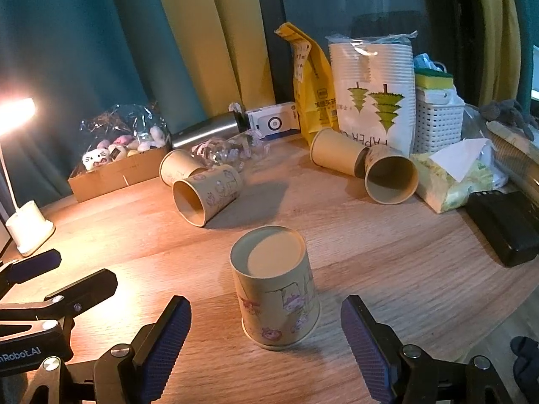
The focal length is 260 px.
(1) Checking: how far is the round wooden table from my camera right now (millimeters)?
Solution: The round wooden table has a depth from the camera of 253 millimetres.
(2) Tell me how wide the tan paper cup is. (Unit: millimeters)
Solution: The tan paper cup has a width of 57 millimetres.
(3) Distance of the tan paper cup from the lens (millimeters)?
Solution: The distance between the lens and the tan paper cup is 165 millimetres.
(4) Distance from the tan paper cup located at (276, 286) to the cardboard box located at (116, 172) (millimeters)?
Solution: As the crow flies, the cardboard box to the tan paper cup is 496 millimetres.
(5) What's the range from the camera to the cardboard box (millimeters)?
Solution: From where the picture was taken, the cardboard box is about 496 millimetres away.
